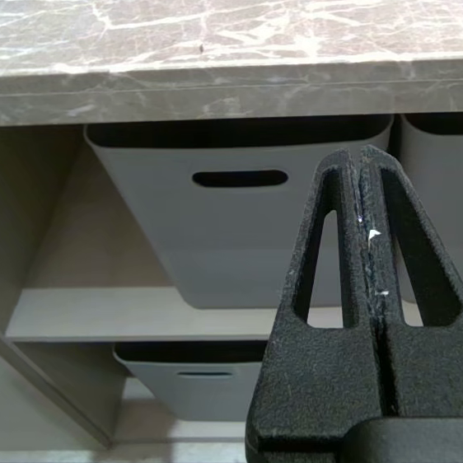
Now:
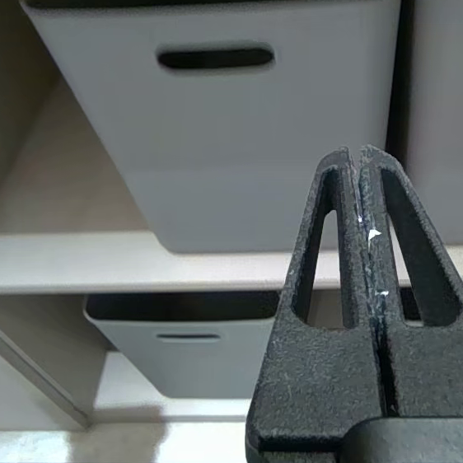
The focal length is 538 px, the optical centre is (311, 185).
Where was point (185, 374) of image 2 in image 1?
[202, 404]
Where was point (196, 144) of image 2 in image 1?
[221, 233]
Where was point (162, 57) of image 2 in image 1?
[197, 177]
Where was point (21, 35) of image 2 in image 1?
hidden
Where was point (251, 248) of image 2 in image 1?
[263, 305]
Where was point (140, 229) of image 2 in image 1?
[166, 285]
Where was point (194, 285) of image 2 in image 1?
[214, 337]
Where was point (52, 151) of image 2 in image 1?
[85, 210]
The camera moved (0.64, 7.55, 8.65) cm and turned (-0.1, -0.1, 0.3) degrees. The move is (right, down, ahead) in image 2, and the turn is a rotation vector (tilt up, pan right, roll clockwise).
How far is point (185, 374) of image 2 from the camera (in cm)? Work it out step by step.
In image 1: (202, 404)
Lens distortion: small
With the camera's turn undone = (202, 404) rotated by (0.1, 0.1, -0.3) degrees = (204, 403)
Shift in y = 403 - 374 = 29 px
Pixels from centre = 403 - 185 = 218 px
Depth = (focal length * move down - pixels from centre * move ahead) / shift = (538 * 7.55 - 218 * 8.65) / 29 = (4061.9 - 1885.7) / 29 = 2176.2 / 29 = 75.0 cm
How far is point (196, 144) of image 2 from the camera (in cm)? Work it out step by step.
In image 1: (221, 233)
Lens distortion: small
With the camera's turn undone = (221, 233) rotated by (0.1, 0.1, -0.3) degrees = (222, 233)
Shift in y = 233 - 144 = 89 px
Pixels from centre = 233 - 185 = 48 px
Depth = (focal length * move down - pixels from centre * move ahead) / shift = (538 * 7.55 - 48 * 8.65) / 89 = (4061.9 - 415.2) / 89 = 3646.7 / 89 = 41.0 cm
